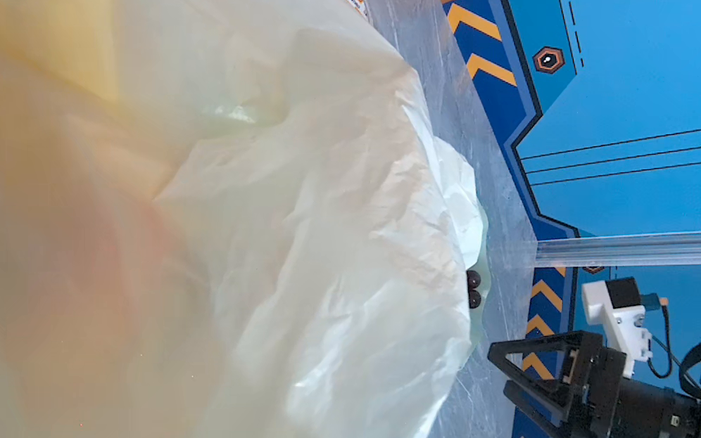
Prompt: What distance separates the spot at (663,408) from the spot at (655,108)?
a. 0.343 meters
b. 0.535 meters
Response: b

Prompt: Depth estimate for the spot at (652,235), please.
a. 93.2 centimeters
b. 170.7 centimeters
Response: a

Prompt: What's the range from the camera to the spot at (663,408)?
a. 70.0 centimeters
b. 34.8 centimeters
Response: b

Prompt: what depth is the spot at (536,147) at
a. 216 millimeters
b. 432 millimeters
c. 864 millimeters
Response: c

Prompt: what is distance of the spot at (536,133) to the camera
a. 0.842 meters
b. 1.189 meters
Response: a

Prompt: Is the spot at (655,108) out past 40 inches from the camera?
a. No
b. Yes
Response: a

